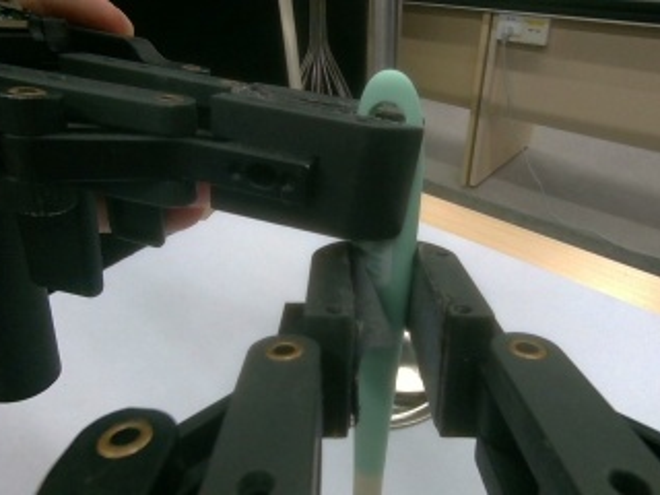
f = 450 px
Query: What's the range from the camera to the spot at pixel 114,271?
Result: 45.5 cm.
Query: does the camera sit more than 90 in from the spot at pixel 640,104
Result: No.
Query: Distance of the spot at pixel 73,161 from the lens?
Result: 10.1 cm.
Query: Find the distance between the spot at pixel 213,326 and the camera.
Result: 39.2 cm.
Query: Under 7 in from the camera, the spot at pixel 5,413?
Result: No.
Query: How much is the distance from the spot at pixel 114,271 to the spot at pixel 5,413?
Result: 16.0 cm.
